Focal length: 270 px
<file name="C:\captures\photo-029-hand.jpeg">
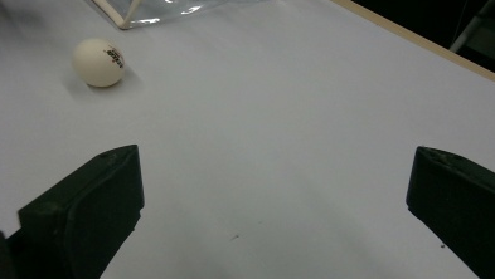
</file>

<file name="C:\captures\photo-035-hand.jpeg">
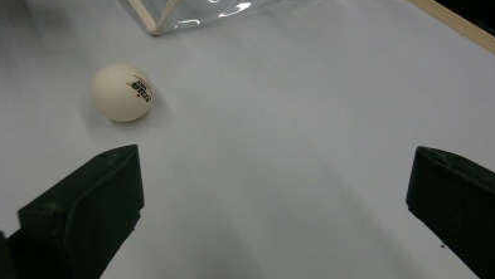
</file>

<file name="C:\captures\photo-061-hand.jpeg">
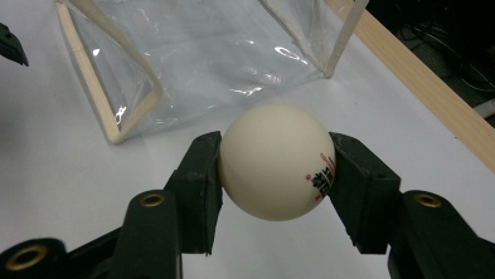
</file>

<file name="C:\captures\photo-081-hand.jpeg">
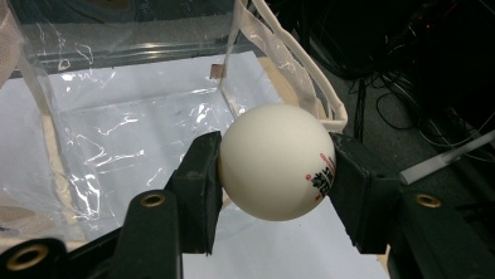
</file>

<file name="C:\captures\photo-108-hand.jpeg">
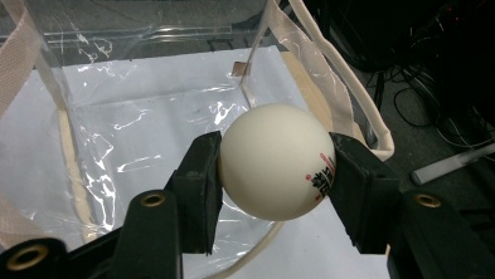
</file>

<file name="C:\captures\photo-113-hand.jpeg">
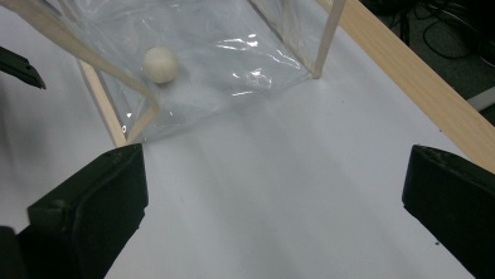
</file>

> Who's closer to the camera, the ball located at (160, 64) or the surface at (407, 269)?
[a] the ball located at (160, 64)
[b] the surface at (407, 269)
[b] the surface at (407, 269)
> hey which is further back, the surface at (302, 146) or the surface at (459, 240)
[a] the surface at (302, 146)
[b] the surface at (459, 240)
[a] the surface at (302, 146)
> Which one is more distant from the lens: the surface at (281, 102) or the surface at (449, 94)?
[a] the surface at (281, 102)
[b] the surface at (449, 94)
[b] the surface at (449, 94)
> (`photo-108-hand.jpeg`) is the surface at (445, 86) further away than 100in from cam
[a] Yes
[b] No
[b] No
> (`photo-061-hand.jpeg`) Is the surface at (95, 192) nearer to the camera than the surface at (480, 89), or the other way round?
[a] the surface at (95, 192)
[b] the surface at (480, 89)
[a] the surface at (95, 192)
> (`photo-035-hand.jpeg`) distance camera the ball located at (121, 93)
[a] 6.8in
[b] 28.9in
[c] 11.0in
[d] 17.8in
[a] 6.8in
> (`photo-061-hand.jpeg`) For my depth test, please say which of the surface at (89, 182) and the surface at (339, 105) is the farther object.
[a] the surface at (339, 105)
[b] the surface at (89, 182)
[a] the surface at (339, 105)
